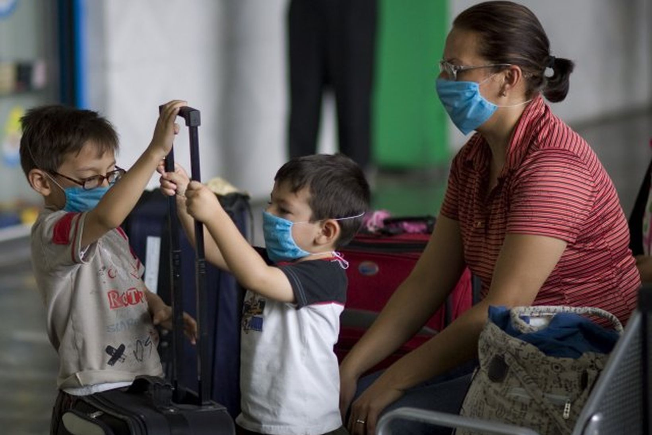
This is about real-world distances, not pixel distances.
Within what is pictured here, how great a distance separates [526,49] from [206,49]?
913 cm

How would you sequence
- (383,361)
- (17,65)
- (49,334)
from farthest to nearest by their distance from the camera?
(17,65), (383,361), (49,334)

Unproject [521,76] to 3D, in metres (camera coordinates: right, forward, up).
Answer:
(0.41, 4.51, 0.30)

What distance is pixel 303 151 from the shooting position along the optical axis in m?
13.6

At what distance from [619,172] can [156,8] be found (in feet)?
13.6

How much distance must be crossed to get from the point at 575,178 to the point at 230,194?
6.98 ft

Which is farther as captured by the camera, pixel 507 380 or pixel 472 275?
pixel 472 275

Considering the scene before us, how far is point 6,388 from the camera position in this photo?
7888 mm

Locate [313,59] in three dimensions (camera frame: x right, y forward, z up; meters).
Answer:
(-0.07, 13.22, 0.97)

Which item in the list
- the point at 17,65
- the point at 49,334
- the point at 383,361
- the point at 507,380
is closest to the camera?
the point at 507,380

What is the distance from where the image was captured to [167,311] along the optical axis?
4.68 meters

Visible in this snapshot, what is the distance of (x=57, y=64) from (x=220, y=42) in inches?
59.7

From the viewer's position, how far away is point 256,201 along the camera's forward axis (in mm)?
14009

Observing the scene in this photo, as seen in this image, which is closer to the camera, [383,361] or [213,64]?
[383,361]

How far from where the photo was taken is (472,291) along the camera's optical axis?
5516mm

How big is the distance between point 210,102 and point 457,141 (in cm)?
412

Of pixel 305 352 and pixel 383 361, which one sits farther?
pixel 383 361

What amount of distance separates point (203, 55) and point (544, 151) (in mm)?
9205

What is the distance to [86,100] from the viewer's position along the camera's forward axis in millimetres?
12321

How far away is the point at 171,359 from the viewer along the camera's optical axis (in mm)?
5828

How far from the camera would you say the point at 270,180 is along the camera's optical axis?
1447 centimetres

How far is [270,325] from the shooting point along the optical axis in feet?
14.3

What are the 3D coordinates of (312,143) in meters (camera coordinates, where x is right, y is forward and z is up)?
(-0.09, 13.68, 0.47)
